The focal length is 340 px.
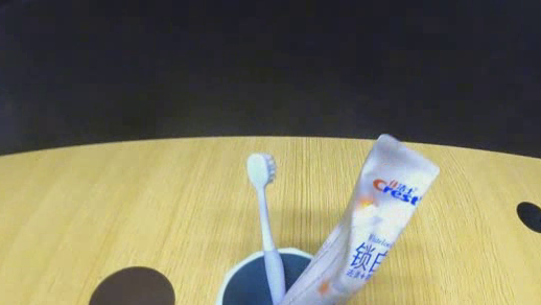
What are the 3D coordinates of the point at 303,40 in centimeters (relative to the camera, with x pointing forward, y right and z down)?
(34.9, 3.7, -14.2)

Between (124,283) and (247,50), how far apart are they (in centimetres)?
31.7

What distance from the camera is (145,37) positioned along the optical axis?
35.3cm

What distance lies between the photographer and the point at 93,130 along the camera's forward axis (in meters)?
0.484

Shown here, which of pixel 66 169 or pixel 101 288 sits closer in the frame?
pixel 101 288

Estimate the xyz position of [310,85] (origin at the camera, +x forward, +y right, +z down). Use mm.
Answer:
(397, 49, -94)

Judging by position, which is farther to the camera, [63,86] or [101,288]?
[63,86]

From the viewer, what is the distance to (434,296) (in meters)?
0.270

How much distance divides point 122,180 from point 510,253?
519mm

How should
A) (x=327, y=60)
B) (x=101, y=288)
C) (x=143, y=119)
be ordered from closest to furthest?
(x=101, y=288), (x=327, y=60), (x=143, y=119)

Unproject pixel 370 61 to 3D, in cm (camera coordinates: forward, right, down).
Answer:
(35.9, 11.2, -12.3)

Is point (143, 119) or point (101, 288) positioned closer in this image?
point (101, 288)

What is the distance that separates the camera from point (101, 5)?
315 millimetres

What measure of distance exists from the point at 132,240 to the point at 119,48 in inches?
10.47

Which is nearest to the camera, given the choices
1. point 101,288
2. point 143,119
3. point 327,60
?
point 101,288

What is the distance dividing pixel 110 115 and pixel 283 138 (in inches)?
10.16

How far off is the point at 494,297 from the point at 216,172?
0.375 meters

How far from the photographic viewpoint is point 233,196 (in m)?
0.395

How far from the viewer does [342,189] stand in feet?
1.302

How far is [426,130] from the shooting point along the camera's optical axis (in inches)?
16.83

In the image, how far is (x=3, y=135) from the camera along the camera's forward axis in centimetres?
48.6

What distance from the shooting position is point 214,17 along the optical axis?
1.094 feet

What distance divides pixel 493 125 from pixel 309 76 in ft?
0.872
